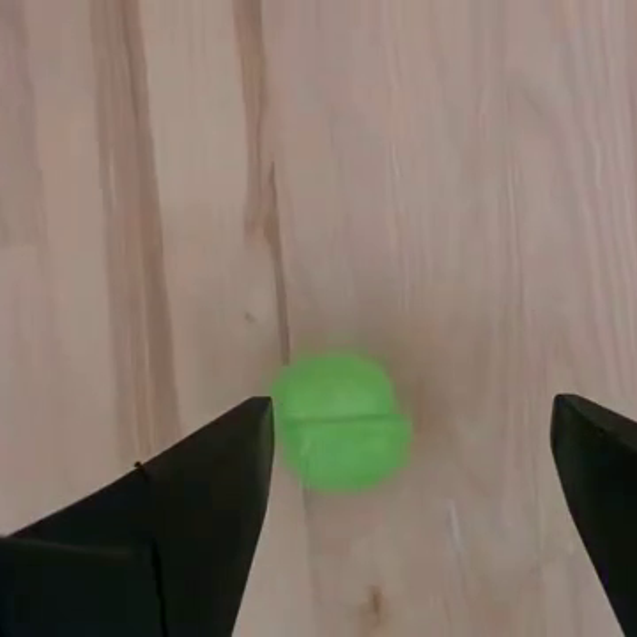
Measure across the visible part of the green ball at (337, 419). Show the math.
Real size: about 4.8 cm
Edge pixels: (309, 358), (369, 485)
Apparent size = sqrt((369 - 309)^2 + (485 - 358)^2) = 140 px
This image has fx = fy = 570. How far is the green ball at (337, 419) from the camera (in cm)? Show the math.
Distance = focal length * real size / apparent size = 570 * 4.8 / 140 = 19.5 cm
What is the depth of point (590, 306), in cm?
22.4
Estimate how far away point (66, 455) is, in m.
0.235
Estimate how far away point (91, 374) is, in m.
0.232
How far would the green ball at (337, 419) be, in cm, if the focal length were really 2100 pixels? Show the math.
Distance = focal length * real size / apparent size = 2100 * 4.8 / 140 = 72.0 cm
